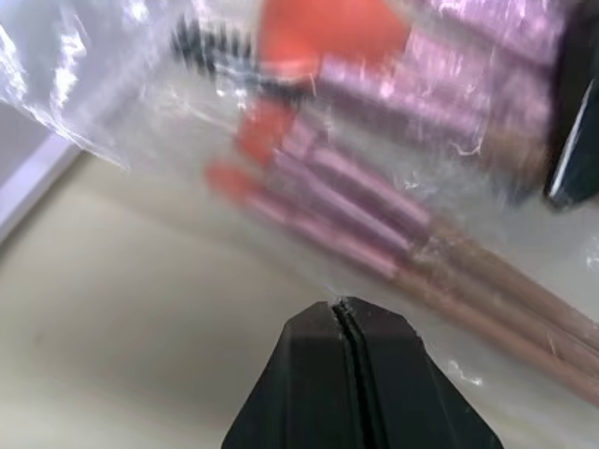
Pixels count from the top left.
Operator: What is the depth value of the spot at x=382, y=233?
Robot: 10.1 cm
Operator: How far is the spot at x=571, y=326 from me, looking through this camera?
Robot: 11.6 cm
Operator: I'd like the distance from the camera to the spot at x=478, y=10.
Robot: 10.3 cm
